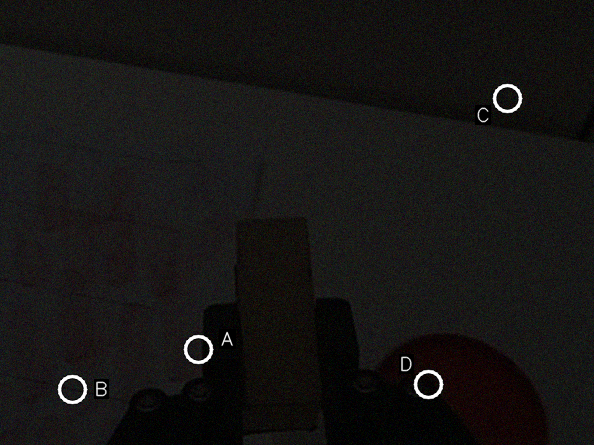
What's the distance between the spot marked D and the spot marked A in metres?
0.166 meters
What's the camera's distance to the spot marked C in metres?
0.390 meters
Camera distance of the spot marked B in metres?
0.289 meters
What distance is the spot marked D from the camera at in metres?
0.152 meters
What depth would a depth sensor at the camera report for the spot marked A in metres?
0.303 meters
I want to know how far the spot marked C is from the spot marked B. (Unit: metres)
0.258 meters
